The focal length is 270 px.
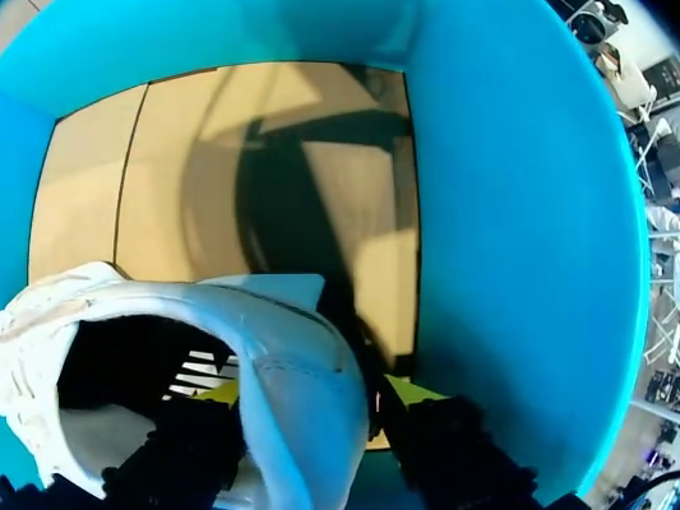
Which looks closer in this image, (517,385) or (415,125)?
(517,385)

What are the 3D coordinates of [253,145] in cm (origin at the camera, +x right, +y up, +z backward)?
(-5.5, 7.2, -15.9)

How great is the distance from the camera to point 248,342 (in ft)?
0.197

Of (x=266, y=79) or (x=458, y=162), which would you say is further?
(x=266, y=79)

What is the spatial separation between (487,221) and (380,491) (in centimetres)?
14.8

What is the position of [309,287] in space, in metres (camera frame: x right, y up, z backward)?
(-0.015, -0.016, -0.135)

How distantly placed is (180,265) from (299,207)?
8.3 centimetres

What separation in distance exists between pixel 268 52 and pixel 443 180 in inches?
6.08

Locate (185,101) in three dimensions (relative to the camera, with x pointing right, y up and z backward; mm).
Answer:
(-114, 121, -157)

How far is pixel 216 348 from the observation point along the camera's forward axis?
0.108 m

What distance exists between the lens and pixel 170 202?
150 millimetres

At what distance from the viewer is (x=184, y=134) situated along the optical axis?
0.508 feet

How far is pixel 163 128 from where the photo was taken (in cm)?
15.3

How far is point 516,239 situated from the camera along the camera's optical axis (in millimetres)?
80

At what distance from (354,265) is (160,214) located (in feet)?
0.431

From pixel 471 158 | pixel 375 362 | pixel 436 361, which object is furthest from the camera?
pixel 375 362

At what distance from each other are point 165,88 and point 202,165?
0.308ft

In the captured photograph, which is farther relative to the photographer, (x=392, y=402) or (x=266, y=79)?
(x=266, y=79)

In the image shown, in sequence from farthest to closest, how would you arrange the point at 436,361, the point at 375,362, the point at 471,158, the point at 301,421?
the point at 375,362
the point at 436,361
the point at 471,158
the point at 301,421

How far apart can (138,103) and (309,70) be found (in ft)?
0.474

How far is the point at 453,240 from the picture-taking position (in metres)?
0.126

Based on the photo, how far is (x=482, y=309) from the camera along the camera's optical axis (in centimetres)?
9.8

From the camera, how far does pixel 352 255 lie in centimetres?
16.0
